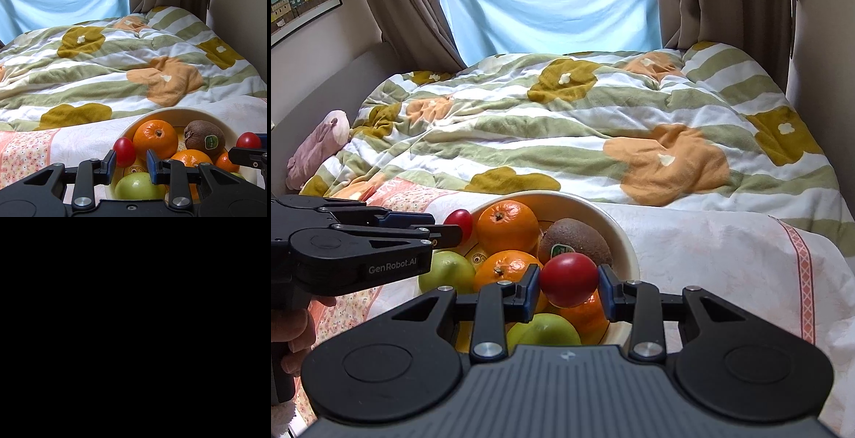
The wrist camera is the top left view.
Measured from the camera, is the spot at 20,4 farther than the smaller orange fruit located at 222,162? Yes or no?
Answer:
Yes.
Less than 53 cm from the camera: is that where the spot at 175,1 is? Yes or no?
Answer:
No.
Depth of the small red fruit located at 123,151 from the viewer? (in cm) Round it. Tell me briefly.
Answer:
Looking through the camera, the small red fruit located at 123,151 is about 20 cm away.
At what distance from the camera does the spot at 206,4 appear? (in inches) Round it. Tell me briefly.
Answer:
From the viewpoint of this photo, the spot at 206,4 is 40 in away.
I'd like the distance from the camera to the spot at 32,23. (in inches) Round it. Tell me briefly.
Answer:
The camera sees the spot at 32,23 at a depth of 41 in.
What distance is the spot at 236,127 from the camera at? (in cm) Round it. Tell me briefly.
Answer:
Measured from the camera, the spot at 236,127 is 25 cm away.
